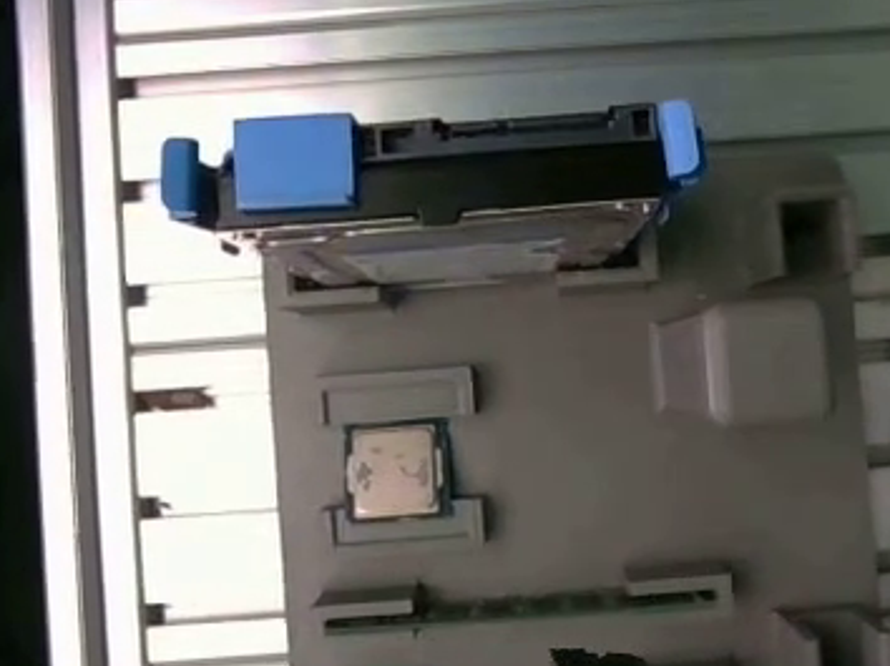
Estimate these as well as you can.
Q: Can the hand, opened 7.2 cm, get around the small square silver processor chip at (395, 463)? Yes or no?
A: yes
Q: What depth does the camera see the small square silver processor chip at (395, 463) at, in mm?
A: 357 mm
